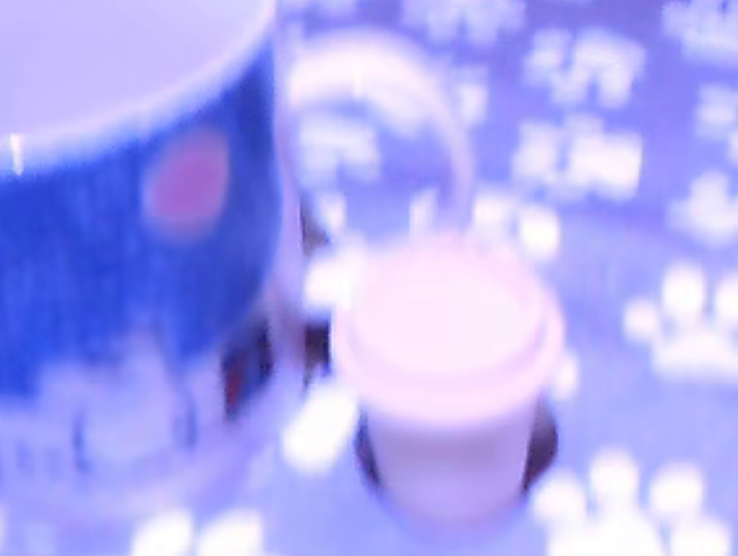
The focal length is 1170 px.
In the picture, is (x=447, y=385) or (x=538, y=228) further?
(x=538, y=228)

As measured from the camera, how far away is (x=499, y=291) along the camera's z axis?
183 millimetres

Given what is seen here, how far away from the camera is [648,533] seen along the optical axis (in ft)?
0.646

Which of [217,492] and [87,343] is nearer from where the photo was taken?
[87,343]

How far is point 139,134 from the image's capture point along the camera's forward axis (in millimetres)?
161

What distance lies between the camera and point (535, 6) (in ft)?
1.109

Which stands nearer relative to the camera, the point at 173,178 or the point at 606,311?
the point at 173,178

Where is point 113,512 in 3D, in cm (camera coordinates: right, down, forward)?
(-4.3, 4.0, 20.5)

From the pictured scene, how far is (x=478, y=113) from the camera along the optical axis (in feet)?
0.979

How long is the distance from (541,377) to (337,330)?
32 mm

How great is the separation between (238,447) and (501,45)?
0.157 meters

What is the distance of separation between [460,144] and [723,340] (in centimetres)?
7.5

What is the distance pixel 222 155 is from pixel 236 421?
0.053 m

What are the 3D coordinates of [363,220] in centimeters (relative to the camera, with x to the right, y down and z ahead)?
(-0.1, -1.3, 26.5)

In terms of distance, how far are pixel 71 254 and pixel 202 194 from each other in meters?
0.020

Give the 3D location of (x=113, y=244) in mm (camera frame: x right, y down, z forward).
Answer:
(-34, -4, 169)

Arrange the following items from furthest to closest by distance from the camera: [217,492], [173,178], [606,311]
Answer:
[606,311]
[217,492]
[173,178]

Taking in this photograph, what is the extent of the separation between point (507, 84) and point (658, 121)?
4.2 cm

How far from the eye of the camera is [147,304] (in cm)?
17.8

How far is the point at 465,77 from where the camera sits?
31.2 cm

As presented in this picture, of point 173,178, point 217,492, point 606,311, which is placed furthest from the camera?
point 606,311

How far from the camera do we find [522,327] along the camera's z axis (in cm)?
17.7

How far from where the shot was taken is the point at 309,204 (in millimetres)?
270
